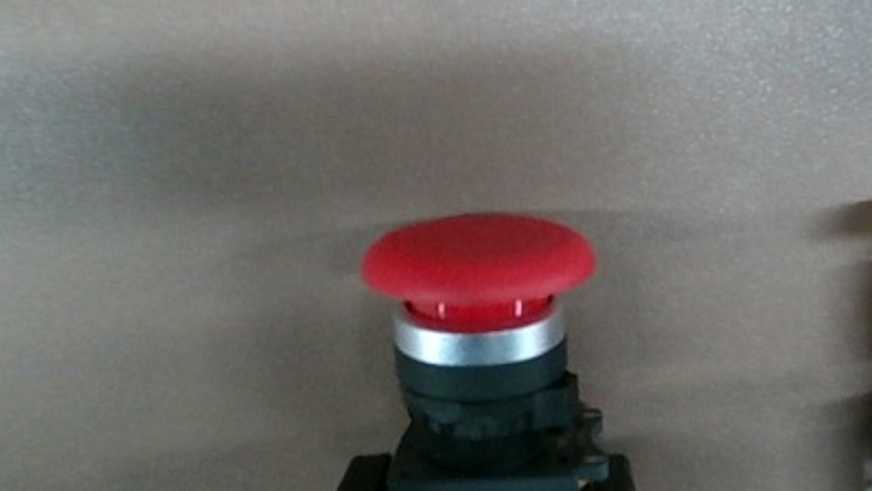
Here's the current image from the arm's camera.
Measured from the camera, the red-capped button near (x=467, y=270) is 0.129 m away.
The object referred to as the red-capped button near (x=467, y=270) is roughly 0.036 m long.
